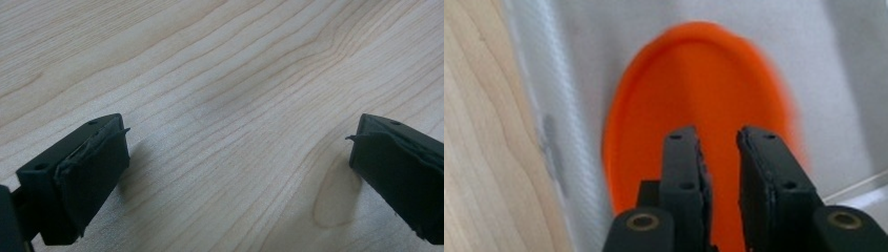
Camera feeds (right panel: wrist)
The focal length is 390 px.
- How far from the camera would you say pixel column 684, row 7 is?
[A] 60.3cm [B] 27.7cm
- B
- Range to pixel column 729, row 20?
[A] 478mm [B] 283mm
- B
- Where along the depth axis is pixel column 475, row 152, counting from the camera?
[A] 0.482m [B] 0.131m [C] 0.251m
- C
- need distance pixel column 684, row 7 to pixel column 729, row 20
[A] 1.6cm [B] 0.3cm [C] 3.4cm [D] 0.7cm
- C
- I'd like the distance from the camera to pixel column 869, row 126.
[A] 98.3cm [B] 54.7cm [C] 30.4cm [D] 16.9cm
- C
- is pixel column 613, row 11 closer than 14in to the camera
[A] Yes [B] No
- A
